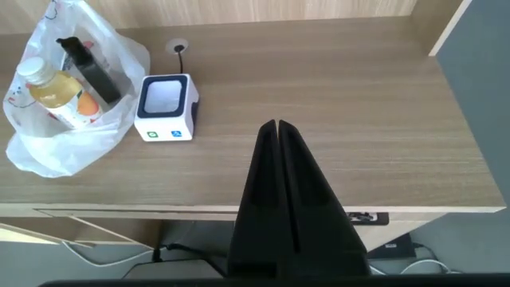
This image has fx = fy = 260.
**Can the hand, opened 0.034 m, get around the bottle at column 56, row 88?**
no

